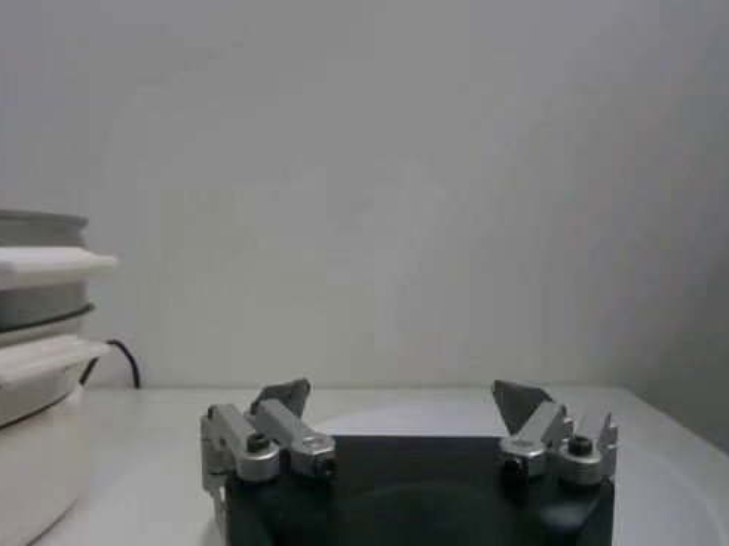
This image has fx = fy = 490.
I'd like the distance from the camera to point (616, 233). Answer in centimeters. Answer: 64.7 centimeters
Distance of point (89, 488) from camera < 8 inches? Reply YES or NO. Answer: NO
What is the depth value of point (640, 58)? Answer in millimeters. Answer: 622 millimeters
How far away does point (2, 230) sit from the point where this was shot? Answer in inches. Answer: 11.6 inches
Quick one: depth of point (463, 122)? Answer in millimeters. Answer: 639 millimeters
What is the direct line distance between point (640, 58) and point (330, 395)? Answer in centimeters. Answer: 60.3 centimeters
